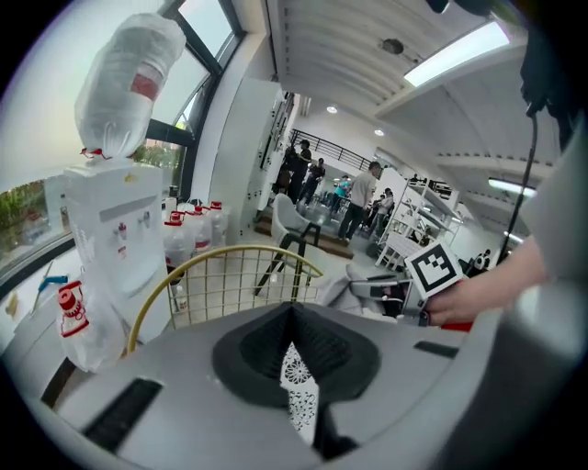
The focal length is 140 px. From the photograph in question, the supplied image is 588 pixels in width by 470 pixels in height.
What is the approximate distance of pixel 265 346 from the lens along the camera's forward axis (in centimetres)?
7.3

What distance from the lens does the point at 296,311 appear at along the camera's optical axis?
9.6cm

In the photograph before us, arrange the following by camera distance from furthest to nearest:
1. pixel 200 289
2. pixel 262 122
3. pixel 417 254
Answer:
pixel 262 122 → pixel 200 289 → pixel 417 254

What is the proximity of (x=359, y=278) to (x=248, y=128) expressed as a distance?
1508 millimetres

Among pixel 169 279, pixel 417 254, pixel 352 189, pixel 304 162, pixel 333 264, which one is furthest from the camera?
pixel 304 162

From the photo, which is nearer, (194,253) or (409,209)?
(194,253)

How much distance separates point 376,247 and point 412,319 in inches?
127.72

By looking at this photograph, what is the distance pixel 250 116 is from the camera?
3.476 feet

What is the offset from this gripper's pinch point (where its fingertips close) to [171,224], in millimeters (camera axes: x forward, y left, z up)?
(606, 770, 128)

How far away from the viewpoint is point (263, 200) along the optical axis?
228.8 centimetres

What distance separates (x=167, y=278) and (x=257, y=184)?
164.5 cm

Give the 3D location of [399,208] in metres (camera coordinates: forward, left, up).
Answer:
(2.751, -2.495, 0.639)

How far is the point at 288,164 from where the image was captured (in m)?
2.832

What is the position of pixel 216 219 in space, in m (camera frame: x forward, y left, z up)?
(1.219, 0.717, 0.155)

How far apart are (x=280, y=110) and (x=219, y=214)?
1.411 meters

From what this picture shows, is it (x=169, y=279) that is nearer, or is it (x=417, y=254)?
(x=417, y=254)

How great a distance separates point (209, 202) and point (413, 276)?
166.6cm

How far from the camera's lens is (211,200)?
4.433ft

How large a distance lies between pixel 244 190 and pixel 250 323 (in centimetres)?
143.5

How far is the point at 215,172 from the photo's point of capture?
1.249 meters

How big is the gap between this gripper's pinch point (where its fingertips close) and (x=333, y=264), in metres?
2.067

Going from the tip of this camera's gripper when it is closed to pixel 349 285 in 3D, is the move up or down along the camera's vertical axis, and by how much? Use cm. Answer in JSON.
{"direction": "down", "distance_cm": 4.7}

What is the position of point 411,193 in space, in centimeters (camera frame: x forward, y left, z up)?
(254.3, -272.3, 98.6)

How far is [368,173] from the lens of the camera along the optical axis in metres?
2.126

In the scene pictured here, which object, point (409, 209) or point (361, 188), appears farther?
point (409, 209)

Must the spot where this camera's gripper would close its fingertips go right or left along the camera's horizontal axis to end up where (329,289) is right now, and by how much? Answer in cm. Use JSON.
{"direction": "right", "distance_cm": 6.5}

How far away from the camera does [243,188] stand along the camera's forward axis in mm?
1324
